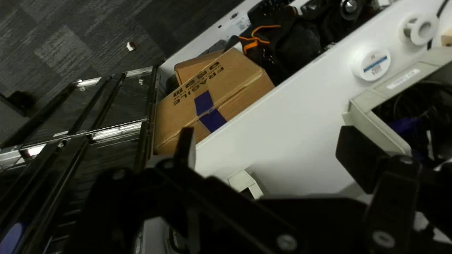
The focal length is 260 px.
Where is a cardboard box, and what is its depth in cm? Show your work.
Location: (231, 83)
Edges: (154, 139), (256, 64)
Size in pixels = sqrt((256 - 154)^2 + (139 - 64)^2) = 127 px
Real size ≈ 33.0 cm
Depth = focal length * real size / size in pixels = 260 * 33.0 / 127 = 67.6 cm
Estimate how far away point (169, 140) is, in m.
0.643
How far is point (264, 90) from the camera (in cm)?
61.6
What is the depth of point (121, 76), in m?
1.290
